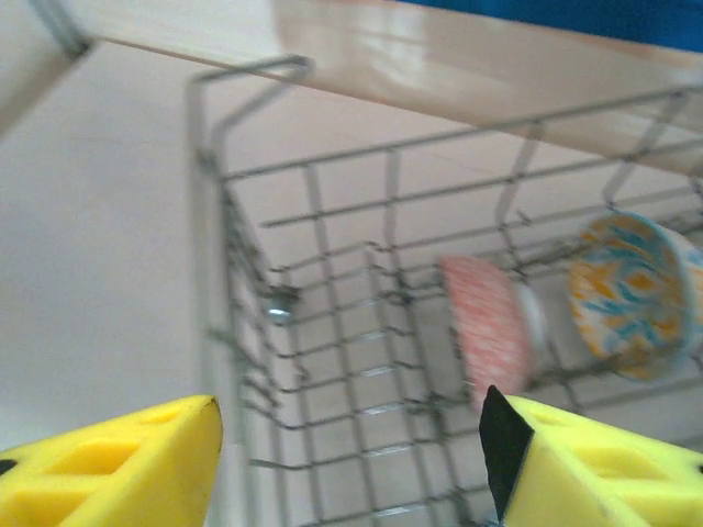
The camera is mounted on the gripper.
> Would the gripper have to move left or right to meet the orange-and-blue bowl at (x=632, y=290)?
right
> Checking alignment with the pink bowl at (x=489, y=331): does the arm go left or right?
right
> What is the remaining forward travel for the fingers to reach the orange-and-blue bowl at (x=632, y=290)?
roughly 236 mm
> Is the pink bowl at (x=489, y=331) beyond where the jaws end up after a 300 mm advance along their pointing direction?
no
